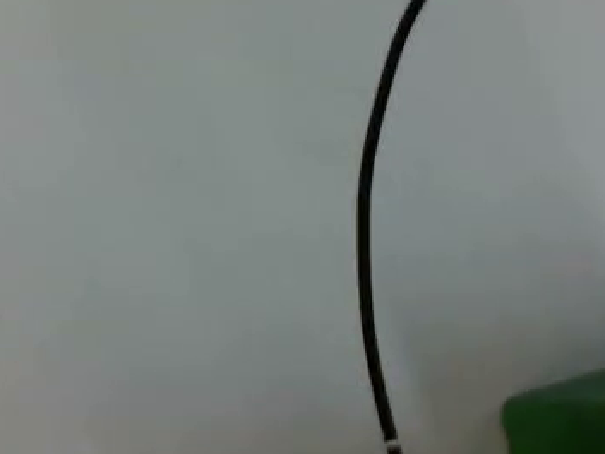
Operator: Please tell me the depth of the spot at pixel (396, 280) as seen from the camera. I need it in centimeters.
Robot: 15.5 centimeters
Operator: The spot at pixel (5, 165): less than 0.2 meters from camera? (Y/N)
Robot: Y
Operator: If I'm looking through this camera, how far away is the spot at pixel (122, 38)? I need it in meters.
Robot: 0.141 meters
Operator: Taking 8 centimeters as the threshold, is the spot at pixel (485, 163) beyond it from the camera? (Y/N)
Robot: Y
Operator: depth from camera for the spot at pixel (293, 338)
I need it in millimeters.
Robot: 144 millimeters
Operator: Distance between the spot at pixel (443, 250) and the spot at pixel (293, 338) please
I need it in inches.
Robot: 1.2 inches
